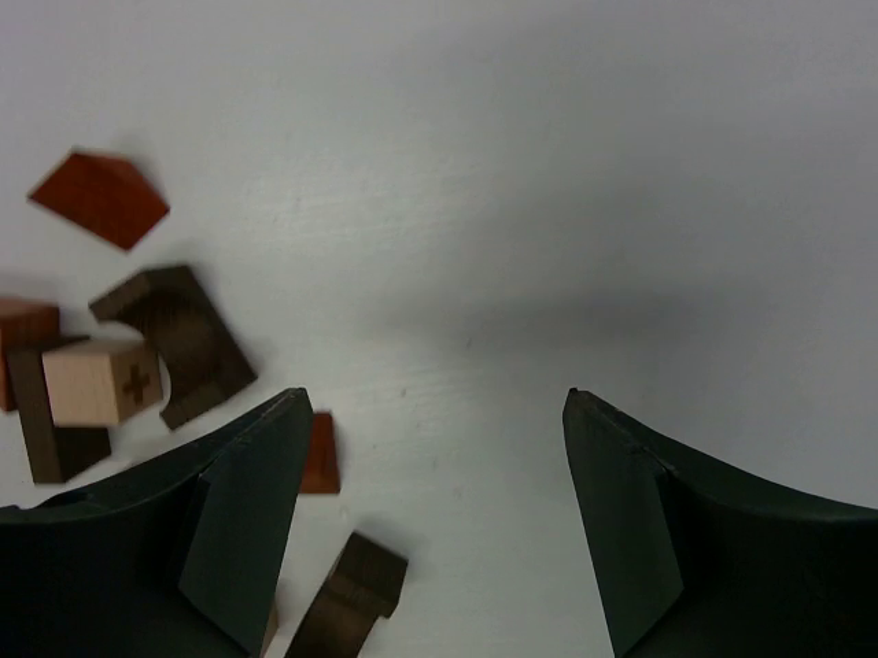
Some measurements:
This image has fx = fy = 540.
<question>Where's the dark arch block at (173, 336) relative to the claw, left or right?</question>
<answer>Left, no doubt.</answer>
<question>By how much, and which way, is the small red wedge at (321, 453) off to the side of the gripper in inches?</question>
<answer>Approximately 1.9 inches left.</answer>
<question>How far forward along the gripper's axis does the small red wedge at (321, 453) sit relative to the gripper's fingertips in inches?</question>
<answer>1.0 inches forward.</answer>
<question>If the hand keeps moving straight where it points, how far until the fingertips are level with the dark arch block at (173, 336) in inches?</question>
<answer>2.4 inches along the approach axis.</answer>
